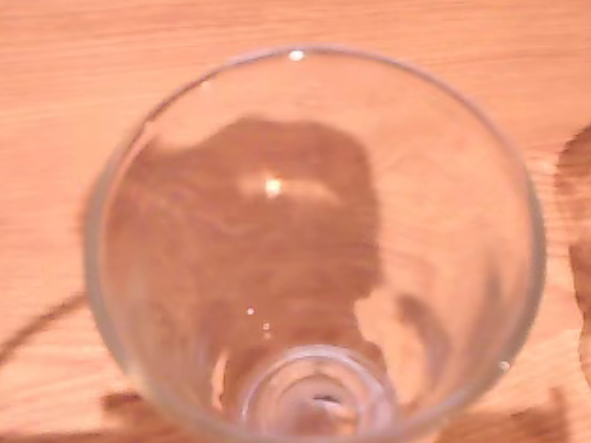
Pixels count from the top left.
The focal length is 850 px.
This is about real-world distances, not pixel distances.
<question>Distance, point (542, 135) to point (57, 110)?</question>
<answer>17.5 centimetres</answer>
<question>How far is point (91, 402) from where the picture was taken?</question>
<answer>27.7 centimetres</answer>
<question>how far away is point (580, 394) from the camera in this shot</question>
<answer>28.9 centimetres</answer>
<question>So how far away from us is point (165, 4) in this picture?</question>
<answer>32.9 centimetres</answer>
<question>Need depth of point (171, 434) from the camera.</question>
<answer>27.5 centimetres</answer>
<question>Find the real distance, not the image one, between point (4, 358) and point (580, 394).</question>
<answer>19.4 centimetres</answer>
<question>distance from camera to point (57, 110)?</question>
<answer>31.2 centimetres</answer>
